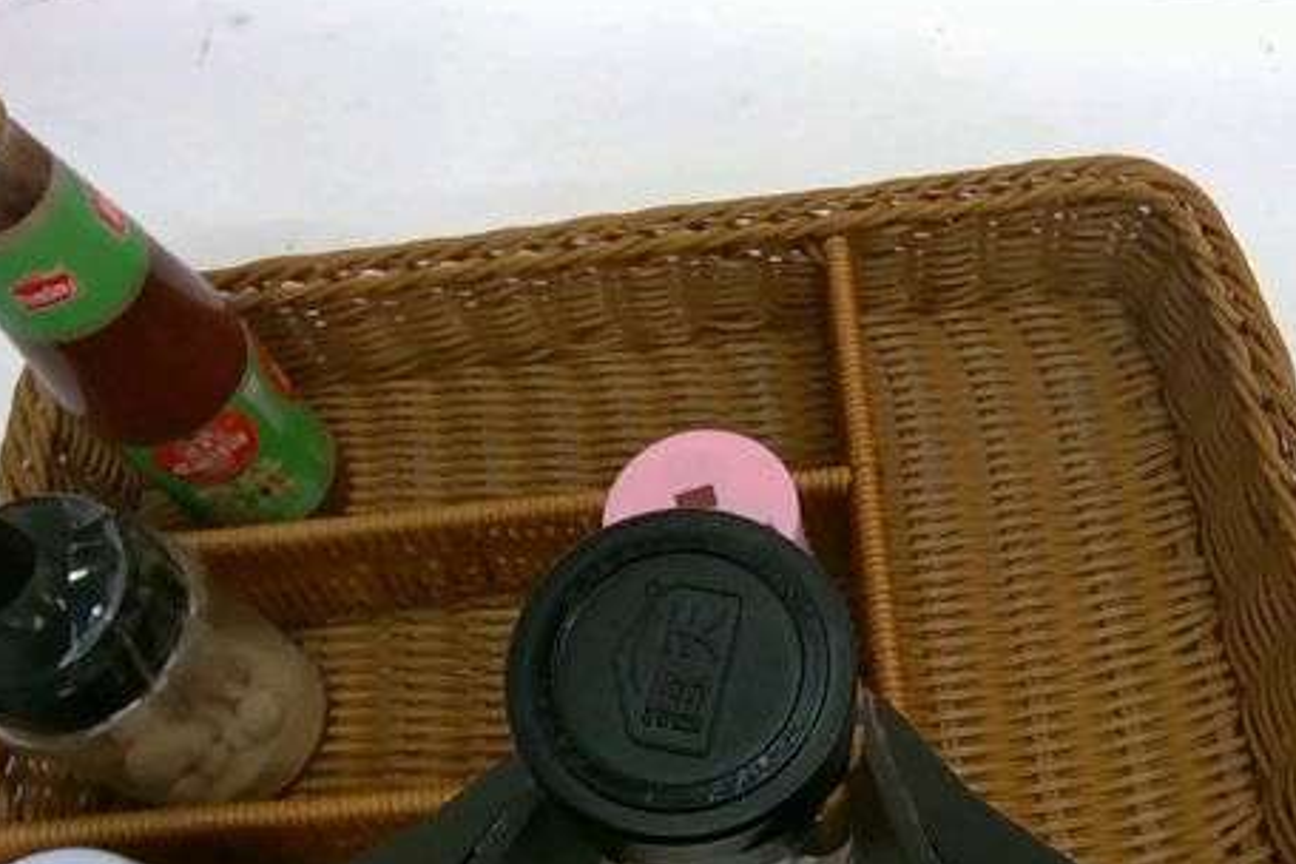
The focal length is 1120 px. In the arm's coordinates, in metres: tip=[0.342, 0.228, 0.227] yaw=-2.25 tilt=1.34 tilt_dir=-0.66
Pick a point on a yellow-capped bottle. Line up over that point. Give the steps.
Yellow-capped bottle: pixel (49, 262)
Spot straight below the gripper: (726, 729)
Error right in the picture ≈ -0.165 m
Error up in the picture ≈ 0.136 m
Picture right, in the arm's axes = (cos(yaw), sin(yaw)) = (cos(-2.25), sin(-2.25)) = (-0.628, -0.778)
Picture up, in the arm's axes = (-sin(yaw), cos(yaw)) = (0.778, -0.628)
Move = error right × picture right + error up × picture up = -0.165 × (-0.628, -0.778) + 0.136 × (0.778, -0.628) = (0.209, 0.043) m
Target = tip + move = (0.342, 0.228) + (0.209, 0.043) = (0.551, 0.271) m
Distance to move = √(0.209² + 0.043²) = 0.213 m
Lined up before moving (within 0.02 m)? 0.213 ≥ 0.02, so no
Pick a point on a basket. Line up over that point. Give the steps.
Basket: pixel (1286, 635)
Spot straight below the gripper: (726, 729)
Error right in the picture ≈ 0.137 m
Error up in the picture ≈ 0.076 m
Picture right, in the arm's axes = (cos(yaw), sin(yaw)) = (cos(-2.25), sin(-2.25)) = (-0.628, -0.778)
Picture up, in the arm's axes = (-sin(yaw), cos(yaw)) = (0.778, -0.628)
Move = error right × picture right + error up × picture up = 0.137 × (-0.628, -0.778) + 0.076 × (0.778, -0.628) = (-0.027, -0.154) m
Target = tip + move = (0.342, 0.228) + (-0.027, -0.154) = (0.315, 0.074) m
Distance to move = √((-0.027)² + (-0.154)²) = 0.156 m
Lined up before moving (within 0.02 m)? 0.156 ≥ 0.02, so no
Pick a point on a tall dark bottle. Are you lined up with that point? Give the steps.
Tall dark bottle: pixel (683, 677)
Spot straight below the gripper: (726, 729)
Error right in the picture ≈ 0.002 m
Error up in the picture ≈ -0.010 m, after correcting for the viewing angle (in raw pixels, the point is above the landing spot)
Picture right, in the arm's axes = (cos(yaw), sin(yaw)) = (cos(-2.25), sin(-2.25)) = (-0.628, -0.778)
Picture up, in the arm's axes = (-sin(yaw), cos(yaw)) = (0.778, -0.628)
Move = error right × picture right + error up × picture up = 0.002 × (-0.628, -0.778) + (-0.010) × (0.778, -0.628) = (-0.009, 0.005) m
Target = tip + move = (0.342, 0.228) + (-0.009, 0.005) = (0.333, 0.233) m
Distance to move = √((-0.009)² + 0.005²) = 0.010 m
Lined up (within 0.02 m)? 0.010 < 0.02, so yes
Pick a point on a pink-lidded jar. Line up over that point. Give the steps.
Pink-lidded jar: pixel (703, 484)
Spot straight below the gripper: (726, 729)
Error right in the picture ≈ -0.017 m
Error up in the picture ≈ 0.091 m
Picture right, in the arm's axes = (cos(yaw), sin(yaw)) = (cos(-2.25), sin(-2.25)) = (-0.628, -0.778)
Picture up, in the arm's axes = (-sin(yaw), cos(yaw)) = (0.778, -0.628)
Move = error right × picture right + error up × picture up = -0.017 × (-0.628, -0.778) + 0.091 × (0.778, -0.628) = (0.081, -0.044) m
Target = tip + move = (0.342, 0.228) + (0.081, -0.044) = (0.423, 0.184) m
Distance to move = √(0.081² + (-0.044)²) = 0.092 m
Lined up before moving (within 0.02 m)? 0.092 ≥ 0.02, so no
